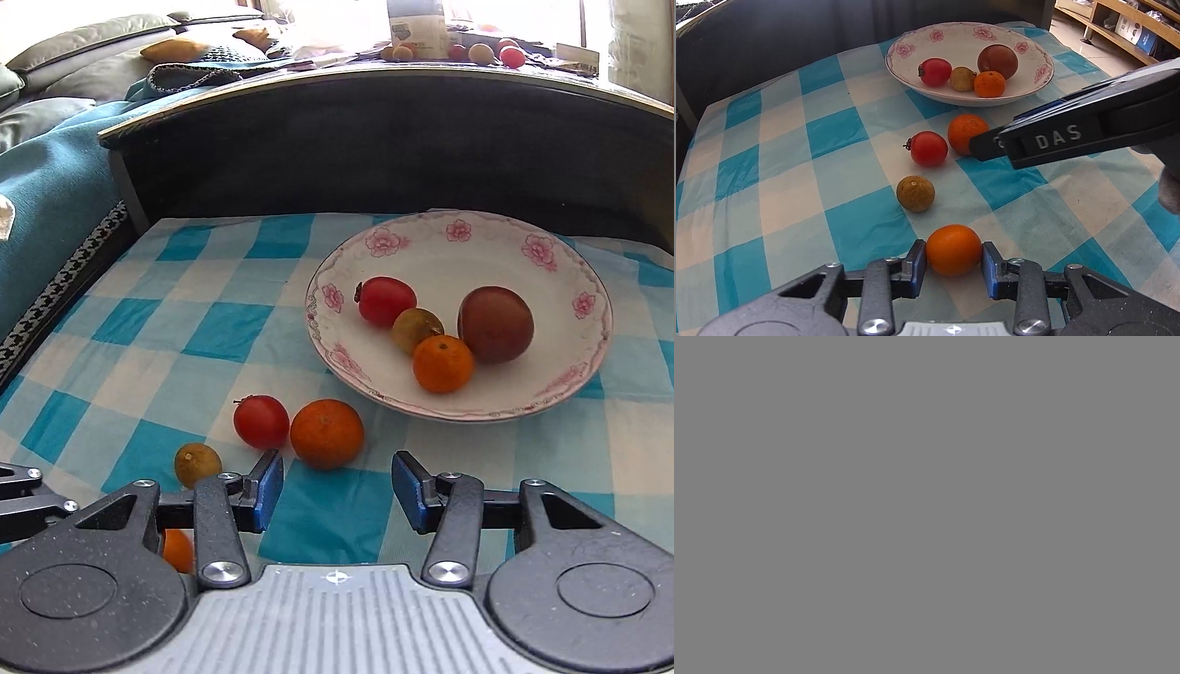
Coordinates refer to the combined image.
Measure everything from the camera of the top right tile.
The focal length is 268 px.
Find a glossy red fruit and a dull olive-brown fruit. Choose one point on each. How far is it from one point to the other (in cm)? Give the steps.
Glossy red fruit: pixel (929, 147), depth ≈ 20.2 cm
Dull olive-brown fruit: pixel (915, 193), depth ≈ 17.7 cm
Gap across the image ≈ 3.5 cm
Depth gap = 20.2 - 17.7 = 2.5 cm
Straight-line distance = √(gap across the image² + depth gap²) = √(3.5² + 2.5²) = 4.3 cm
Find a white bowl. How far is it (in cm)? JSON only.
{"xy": [915, 43], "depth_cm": 30.0}
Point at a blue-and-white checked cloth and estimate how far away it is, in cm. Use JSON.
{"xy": [782, 165], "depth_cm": 20.8}
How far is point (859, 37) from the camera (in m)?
0.310
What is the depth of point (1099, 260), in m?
0.168
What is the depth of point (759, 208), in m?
0.179
